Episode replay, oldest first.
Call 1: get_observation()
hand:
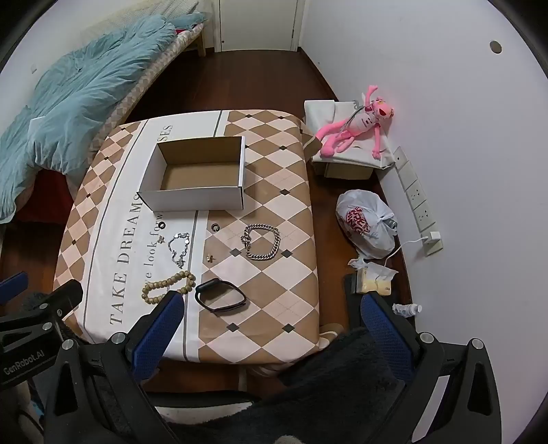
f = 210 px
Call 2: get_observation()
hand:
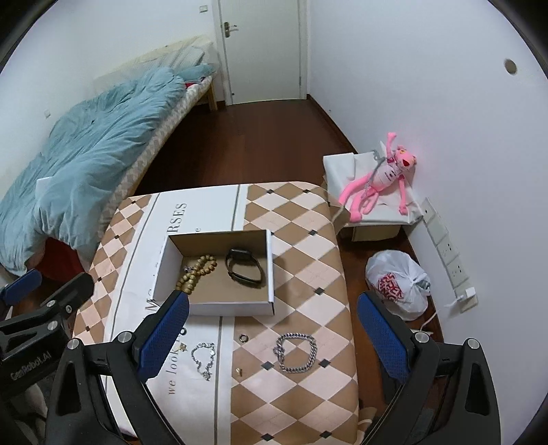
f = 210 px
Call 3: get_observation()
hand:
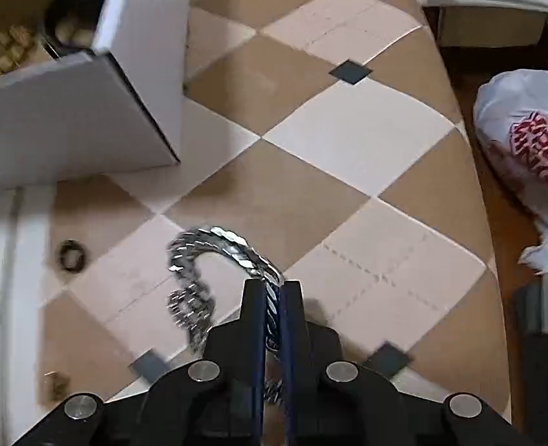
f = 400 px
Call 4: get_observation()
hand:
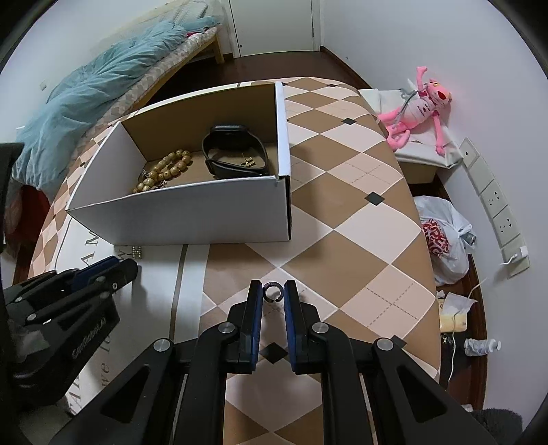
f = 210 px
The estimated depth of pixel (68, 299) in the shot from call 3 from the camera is 0.142 m.
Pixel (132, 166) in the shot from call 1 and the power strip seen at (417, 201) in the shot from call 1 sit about 0.891 m from each other.
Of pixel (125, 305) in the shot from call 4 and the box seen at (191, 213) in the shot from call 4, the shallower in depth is the box seen at (191, 213) in the shot from call 4.
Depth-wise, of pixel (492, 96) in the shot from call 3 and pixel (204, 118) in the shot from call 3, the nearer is pixel (204, 118) in the shot from call 3.
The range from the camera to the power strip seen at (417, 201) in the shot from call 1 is 0.633 m.
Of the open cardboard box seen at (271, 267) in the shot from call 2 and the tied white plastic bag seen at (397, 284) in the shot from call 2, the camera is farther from the tied white plastic bag.
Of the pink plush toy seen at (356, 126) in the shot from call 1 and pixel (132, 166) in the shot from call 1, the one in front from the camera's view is pixel (132, 166) in the shot from call 1.
